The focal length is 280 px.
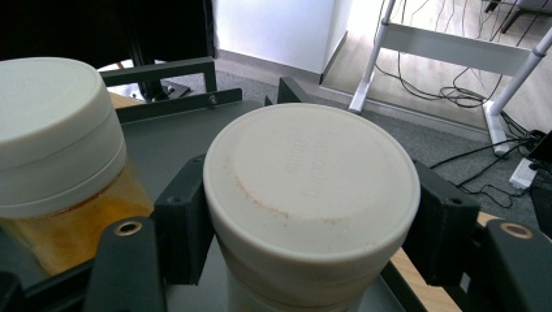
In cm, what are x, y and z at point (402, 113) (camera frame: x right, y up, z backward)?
(75.6, 25.0, -167.5)

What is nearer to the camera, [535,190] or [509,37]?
[535,190]

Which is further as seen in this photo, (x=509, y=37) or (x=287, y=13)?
(x=509, y=37)

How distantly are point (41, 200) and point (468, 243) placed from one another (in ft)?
0.413

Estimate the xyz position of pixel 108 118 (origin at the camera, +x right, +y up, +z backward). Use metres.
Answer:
(-0.057, 0.013, -0.097)

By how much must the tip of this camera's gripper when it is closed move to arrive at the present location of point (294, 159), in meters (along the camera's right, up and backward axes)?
(-0.004, 0.006, 0.035)

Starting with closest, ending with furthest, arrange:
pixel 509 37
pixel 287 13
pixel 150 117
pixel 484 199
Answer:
pixel 150 117 → pixel 484 199 → pixel 287 13 → pixel 509 37

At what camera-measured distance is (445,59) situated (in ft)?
5.298

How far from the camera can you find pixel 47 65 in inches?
4.17

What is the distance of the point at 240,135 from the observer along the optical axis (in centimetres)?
8.4

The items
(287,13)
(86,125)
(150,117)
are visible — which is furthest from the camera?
(287,13)

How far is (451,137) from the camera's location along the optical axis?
1.560 meters

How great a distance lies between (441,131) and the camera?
159.5cm

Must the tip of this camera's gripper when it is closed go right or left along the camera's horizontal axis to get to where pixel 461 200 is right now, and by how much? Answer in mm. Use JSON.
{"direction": "right", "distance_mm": 38}

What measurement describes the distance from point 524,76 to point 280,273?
2026 mm

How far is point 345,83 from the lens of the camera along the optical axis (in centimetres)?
194.7

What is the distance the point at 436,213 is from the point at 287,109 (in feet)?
0.173

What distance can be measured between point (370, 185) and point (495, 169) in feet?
5.536

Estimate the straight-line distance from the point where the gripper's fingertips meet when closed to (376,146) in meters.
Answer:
0.037

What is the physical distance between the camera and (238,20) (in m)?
1.779

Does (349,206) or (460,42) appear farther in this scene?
(460,42)

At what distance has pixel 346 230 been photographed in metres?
0.063

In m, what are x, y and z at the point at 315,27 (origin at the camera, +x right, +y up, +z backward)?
(0.245, 0.783, -1.726)

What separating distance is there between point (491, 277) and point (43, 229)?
0.136 metres

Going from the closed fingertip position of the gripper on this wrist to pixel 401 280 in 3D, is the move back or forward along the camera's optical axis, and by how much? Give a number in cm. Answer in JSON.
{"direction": "forward", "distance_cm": 6.2}

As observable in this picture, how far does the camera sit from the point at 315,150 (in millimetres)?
80

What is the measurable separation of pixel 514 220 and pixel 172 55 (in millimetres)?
1694
